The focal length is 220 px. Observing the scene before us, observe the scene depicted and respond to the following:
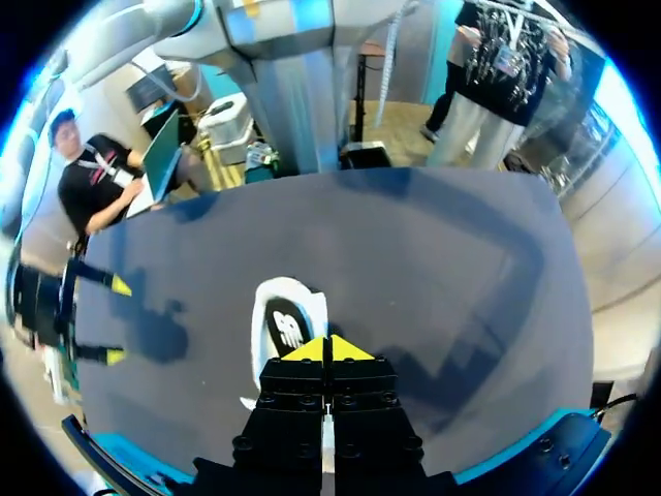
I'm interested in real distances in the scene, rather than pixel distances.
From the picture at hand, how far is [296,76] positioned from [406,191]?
0.419 m

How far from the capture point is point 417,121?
165.9 centimetres

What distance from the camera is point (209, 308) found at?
34.2 cm

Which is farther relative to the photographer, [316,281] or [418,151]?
[418,151]

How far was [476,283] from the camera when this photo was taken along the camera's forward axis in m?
0.324

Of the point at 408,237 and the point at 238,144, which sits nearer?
the point at 408,237

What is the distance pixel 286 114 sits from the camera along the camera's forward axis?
55.3 cm

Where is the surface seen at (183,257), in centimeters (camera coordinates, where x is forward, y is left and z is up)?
(38.7, 30.7, -1.0)

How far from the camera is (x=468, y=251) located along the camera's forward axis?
349mm

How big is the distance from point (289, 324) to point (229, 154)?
165.8cm

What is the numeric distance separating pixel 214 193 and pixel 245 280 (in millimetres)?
239

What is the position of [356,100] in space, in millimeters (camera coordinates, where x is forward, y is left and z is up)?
(943, -147, 801)

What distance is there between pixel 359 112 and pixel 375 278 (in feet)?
3.420

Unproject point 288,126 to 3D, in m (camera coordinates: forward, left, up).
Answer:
(0.598, 0.127, 0.398)

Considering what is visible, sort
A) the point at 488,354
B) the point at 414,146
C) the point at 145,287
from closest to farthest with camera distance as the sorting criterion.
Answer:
the point at 488,354 → the point at 145,287 → the point at 414,146

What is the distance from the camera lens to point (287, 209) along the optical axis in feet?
1.348

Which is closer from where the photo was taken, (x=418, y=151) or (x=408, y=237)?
(x=408, y=237)

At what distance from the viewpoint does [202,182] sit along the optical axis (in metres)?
1.037

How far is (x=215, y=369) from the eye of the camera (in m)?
0.298

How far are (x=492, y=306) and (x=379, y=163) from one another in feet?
2.959

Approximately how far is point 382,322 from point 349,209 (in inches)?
8.30

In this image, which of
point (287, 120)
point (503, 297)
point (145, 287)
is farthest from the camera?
point (287, 120)

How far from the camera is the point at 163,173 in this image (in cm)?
71.3
